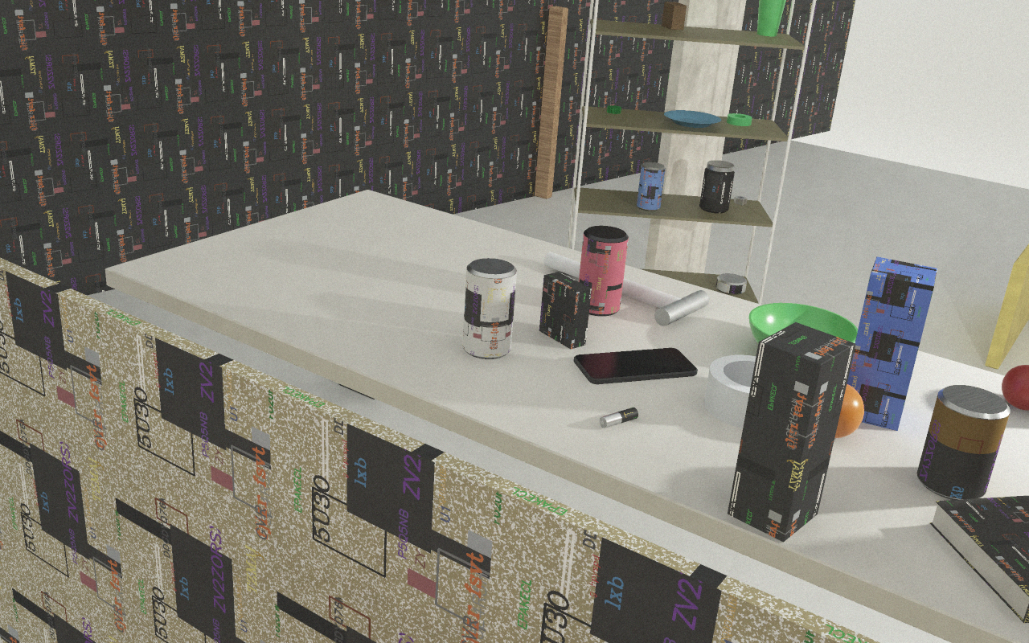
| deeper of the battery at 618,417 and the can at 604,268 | the can |
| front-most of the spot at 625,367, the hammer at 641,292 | the spot at 625,367 |
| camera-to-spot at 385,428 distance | 1.0 m |
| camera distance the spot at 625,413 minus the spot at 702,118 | -1.6 m |
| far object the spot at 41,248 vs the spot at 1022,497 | the spot at 41,248 |
